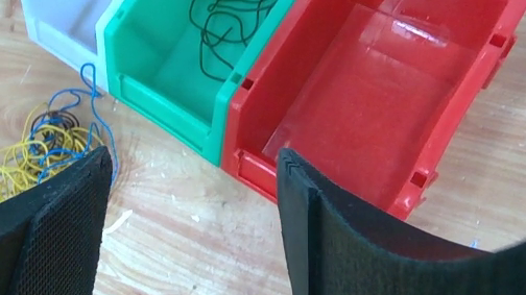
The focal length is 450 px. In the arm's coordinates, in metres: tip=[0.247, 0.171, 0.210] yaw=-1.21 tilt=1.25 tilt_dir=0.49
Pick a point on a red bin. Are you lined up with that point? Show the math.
Red bin: pixel (390, 44)
Where the gripper would land if it went straight down: (300, 219)
Offset right in the image ≈ 0.078 m
Offset up in the image ≈ 0.127 m
Image right, in the arm's axes = (cos(yaw), sin(yaw)) = (cos(-1.21), sin(-1.21)) = (0.353, -0.936)
Image up, in the arm's axes = (-sin(yaw), cos(yaw)) = (0.936, 0.353)
Move = offset right × image right + offset up × image up = 0.078 × (0.353, -0.936) + 0.127 × (0.936, 0.353) = (0.146, -0.028) m
Target = tip + move = (0.247, 0.171) + (0.146, -0.028) = (0.393, 0.143) m
Distance to move = √(0.146² + (-0.028)²) = 0.149 m
Lined up (within 0.02 m)? 0.149 ≥ 0.02, so no
